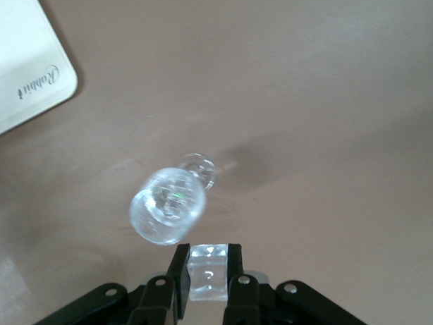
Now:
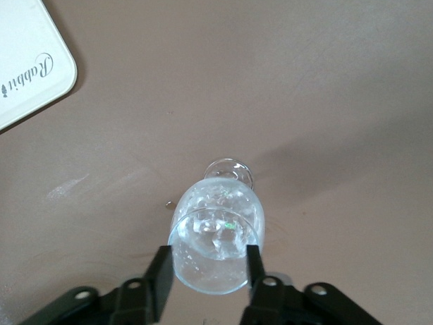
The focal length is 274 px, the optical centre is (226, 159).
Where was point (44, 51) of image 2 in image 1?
[51, 64]
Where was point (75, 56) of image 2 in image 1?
[75, 68]
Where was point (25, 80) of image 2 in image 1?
[37, 85]
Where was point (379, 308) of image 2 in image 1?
[313, 276]
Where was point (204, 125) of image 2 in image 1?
[176, 126]
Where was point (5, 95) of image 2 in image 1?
[20, 97]
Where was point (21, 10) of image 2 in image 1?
[34, 31]
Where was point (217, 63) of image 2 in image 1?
[188, 77]
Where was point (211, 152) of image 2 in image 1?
[182, 148]
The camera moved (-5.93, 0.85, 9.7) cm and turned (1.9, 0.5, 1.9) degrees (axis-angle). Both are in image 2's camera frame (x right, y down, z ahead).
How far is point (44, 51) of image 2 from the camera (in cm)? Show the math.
Same point in image 1: (51, 64)
Lens distortion: small
Without the rotation = (51, 64) rotated by (-1.9, -0.5, -1.9) degrees = (47, 79)
Disparity in y = 79 - 51 = 28 px
Pixels from centre = 79 - 159 = -80 px
Depth = (focal length × move down - pixels from centre × move ahead) / disparity = (274 × 0.85 - (-80) × 9.7) / 28 = (232.9 - (-776)) / 28 = 1008.9 / 28 = 36.0 cm
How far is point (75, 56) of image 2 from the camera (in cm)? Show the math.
Same point in image 1: (75, 68)
Lens distortion: small
Without the rotation = (75, 68) rotated by (-1.9, -0.5, -1.9) degrees = (71, 83)
Disparity in y = 83 - 56 = 27 px
Pixels from centre = 83 - 159 = -76 px
Depth = (focal length × move down - pixels from centre × move ahead) / disparity = (274 × 0.85 - (-76) × 9.7) / 27 = (232.9 - (-737.2)) / 27 = 970.1 / 27 = 35.9 cm
